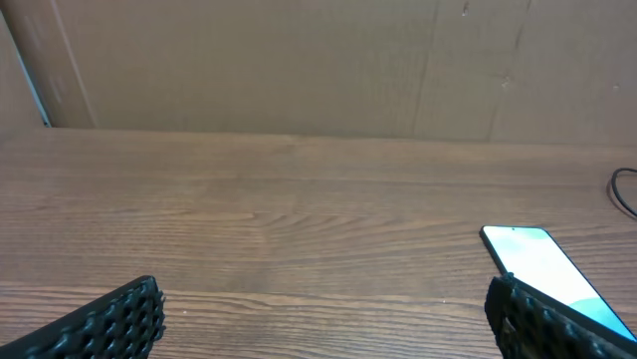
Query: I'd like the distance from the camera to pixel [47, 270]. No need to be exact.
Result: Approx. 31cm.
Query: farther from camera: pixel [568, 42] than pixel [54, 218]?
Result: Yes.
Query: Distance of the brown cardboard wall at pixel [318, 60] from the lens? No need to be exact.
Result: Approx. 56cm.
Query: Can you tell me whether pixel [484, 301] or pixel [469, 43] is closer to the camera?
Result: Pixel [484, 301].
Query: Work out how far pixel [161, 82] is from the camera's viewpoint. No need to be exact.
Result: Approx. 60cm.
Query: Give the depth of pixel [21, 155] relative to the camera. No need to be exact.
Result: Approx. 52cm.
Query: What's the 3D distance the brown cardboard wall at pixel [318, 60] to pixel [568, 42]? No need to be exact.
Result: Approx. 41cm.
